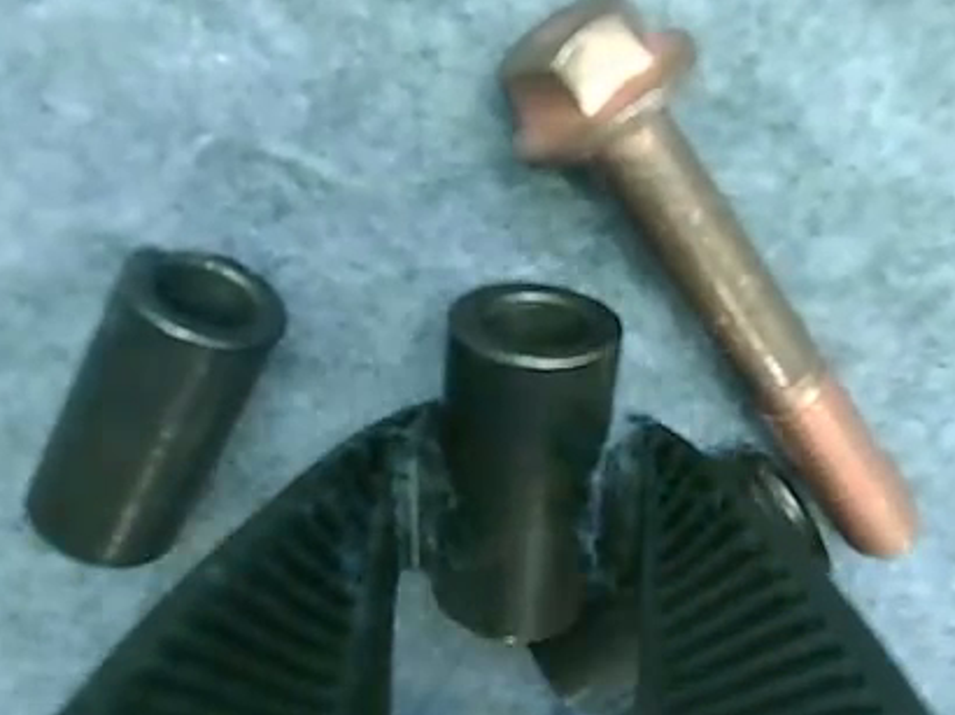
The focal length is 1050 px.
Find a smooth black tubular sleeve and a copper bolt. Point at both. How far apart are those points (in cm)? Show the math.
Smooth black tubular sleeve: at (189, 329), depth ~ 10.8 cm
Copper bolt: at (588, 80), depth ~ 9.5 cm
Gap across the image ~ 4.7 cm
Depth gap = 10.8 - 9.5 = 1.3 cm
Straight-line distance = sqrt(gap across the image**2 + depth gap**2) = sqrt(4.7**2 + 1.3**2) = 4.9 cm
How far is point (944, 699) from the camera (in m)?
0.143
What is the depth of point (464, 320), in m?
0.109
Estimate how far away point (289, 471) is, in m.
0.132
